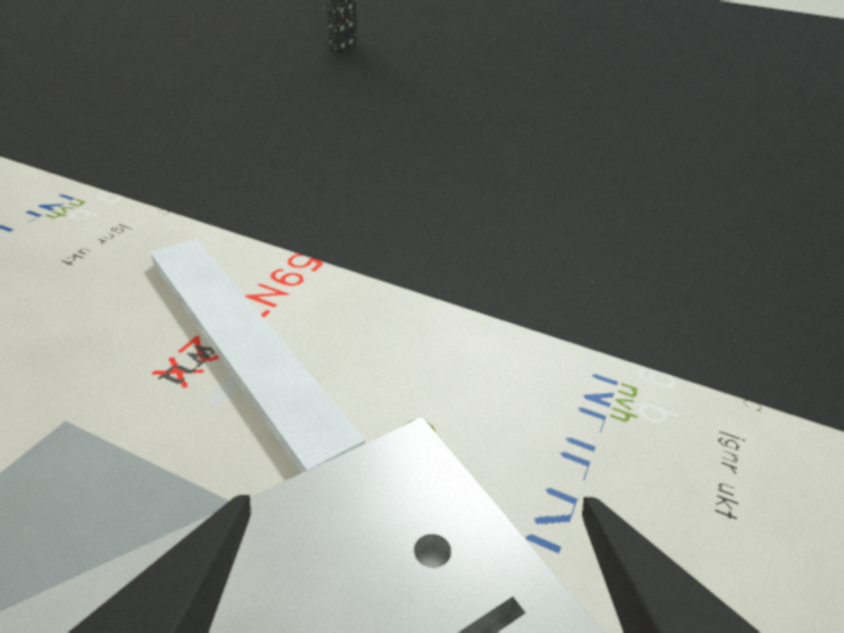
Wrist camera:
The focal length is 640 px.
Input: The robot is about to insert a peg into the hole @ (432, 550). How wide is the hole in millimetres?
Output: 10
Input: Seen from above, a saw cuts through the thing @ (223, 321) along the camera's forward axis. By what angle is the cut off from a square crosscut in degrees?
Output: 54
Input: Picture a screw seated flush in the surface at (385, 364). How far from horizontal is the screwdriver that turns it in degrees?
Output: 90
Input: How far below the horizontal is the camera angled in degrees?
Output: 39
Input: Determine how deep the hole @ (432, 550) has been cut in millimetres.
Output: 7
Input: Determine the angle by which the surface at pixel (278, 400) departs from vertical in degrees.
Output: 90
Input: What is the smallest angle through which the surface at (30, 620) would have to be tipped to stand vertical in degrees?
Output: 90
